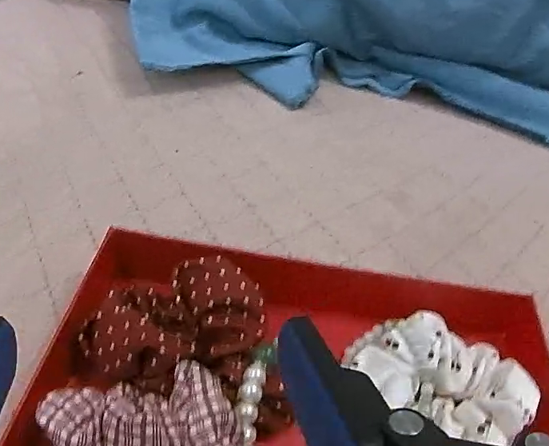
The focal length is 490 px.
- true distance the spot at pixel (x=248, y=389) to the spot at pixel (x=423, y=50): 0.425 m
- estimated 3D distance, the spot at pixel (x=479, y=57) to the spot at pixel (x=431, y=356): 0.385 m
- the spot at pixel (x=248, y=389) z distance from camera: 0.193 m
- depth reading for the spot at pixel (x=423, y=50): 0.491 m
